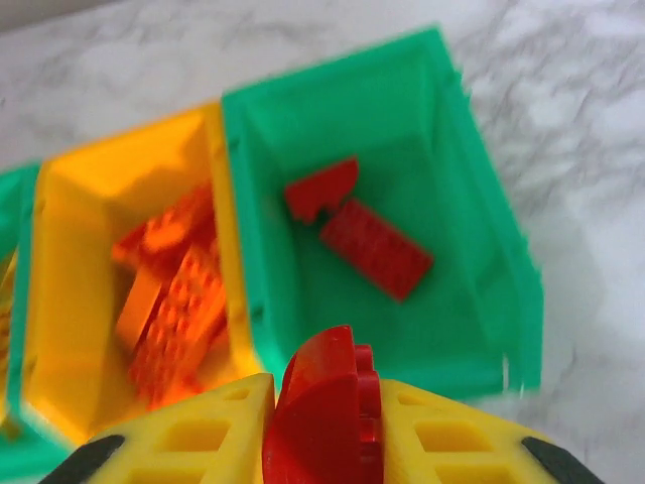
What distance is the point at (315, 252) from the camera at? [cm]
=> Somewhere near 25.9 centimetres.
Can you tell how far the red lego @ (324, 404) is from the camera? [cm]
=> It's about 7.3 centimetres away.
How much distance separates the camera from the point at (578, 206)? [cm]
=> The point at (578, 206) sits about 23.3 centimetres away.
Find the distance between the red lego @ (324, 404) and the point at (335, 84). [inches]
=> Approximately 7.1 inches.
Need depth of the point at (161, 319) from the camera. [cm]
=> 23.0 centimetres, roughly.
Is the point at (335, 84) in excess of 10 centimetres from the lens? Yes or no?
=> Yes.
